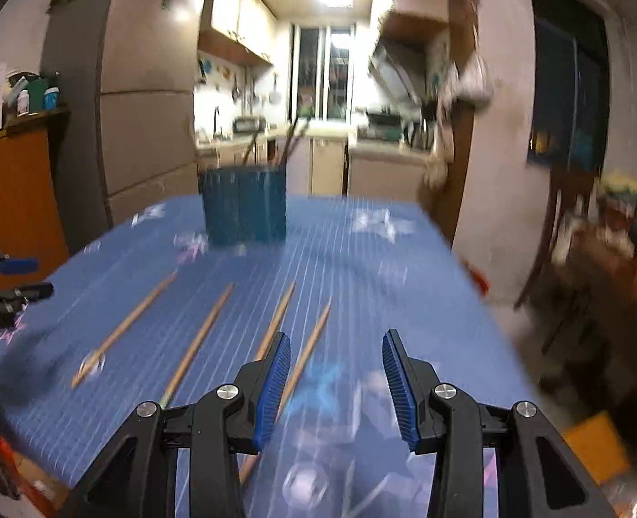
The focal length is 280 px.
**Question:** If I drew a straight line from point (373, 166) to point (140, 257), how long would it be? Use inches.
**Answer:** 53.4in

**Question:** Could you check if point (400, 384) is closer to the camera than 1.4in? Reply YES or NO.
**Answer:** NO

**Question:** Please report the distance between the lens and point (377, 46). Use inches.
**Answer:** 70.9in

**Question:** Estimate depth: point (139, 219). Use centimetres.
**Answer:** 63.5cm

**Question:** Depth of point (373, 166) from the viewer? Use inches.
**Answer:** 60.0in

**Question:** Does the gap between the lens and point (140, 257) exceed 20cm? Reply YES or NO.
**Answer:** YES

